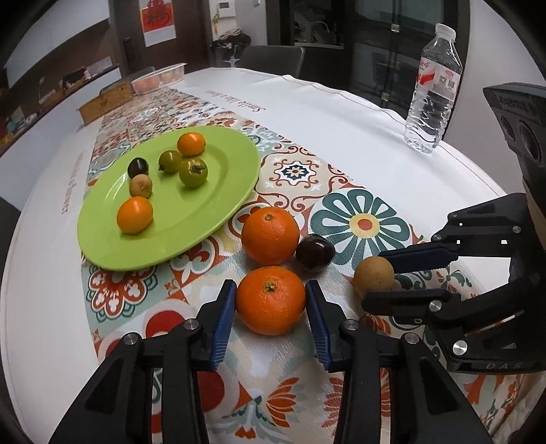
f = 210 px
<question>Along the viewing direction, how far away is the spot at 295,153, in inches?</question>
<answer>Approx. 9.2 inches</answer>
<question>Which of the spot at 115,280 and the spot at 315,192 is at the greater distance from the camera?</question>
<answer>The spot at 315,192</answer>
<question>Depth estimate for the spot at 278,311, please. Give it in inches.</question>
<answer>Approx. 4.0 inches</answer>
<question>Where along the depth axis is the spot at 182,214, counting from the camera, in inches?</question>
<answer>Approx. 6.9 inches</answer>
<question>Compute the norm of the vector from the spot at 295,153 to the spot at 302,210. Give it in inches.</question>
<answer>Approx. 3.6 inches</answer>
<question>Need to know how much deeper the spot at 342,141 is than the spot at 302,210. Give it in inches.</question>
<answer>Approx. 2.9 inches</answer>
